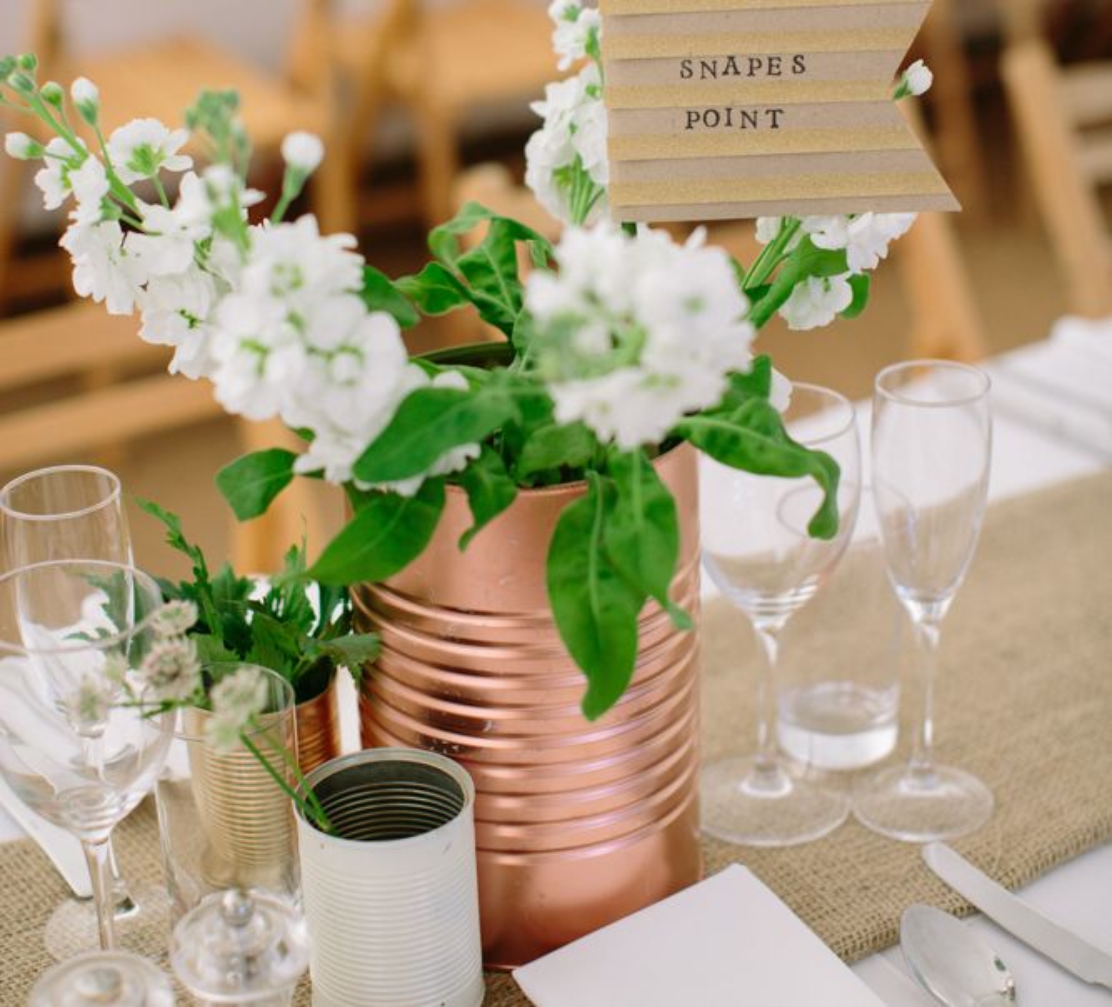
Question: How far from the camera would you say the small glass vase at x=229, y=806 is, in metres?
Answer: 1.102 metres

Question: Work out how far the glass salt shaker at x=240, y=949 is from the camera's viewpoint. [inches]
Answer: 40.9 inches

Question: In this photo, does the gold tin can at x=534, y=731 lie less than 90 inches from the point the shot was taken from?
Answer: Yep

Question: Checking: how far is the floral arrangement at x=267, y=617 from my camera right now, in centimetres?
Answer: 114.6 centimetres

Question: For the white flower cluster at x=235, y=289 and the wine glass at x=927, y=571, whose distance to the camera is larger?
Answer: The wine glass

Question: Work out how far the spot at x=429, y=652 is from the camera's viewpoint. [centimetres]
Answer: 110.2 centimetres

